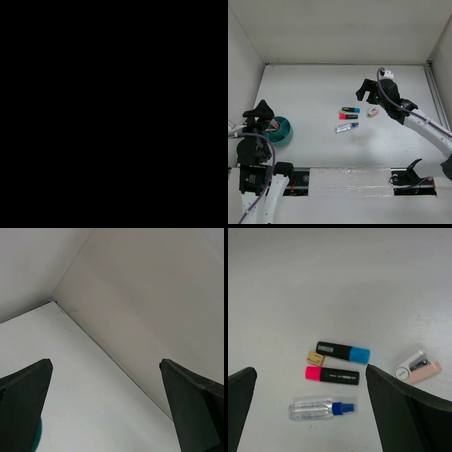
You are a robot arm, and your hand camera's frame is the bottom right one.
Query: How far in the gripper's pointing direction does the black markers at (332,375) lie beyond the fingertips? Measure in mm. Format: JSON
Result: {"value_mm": 105}
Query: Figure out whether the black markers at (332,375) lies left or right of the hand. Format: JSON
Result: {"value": "right"}
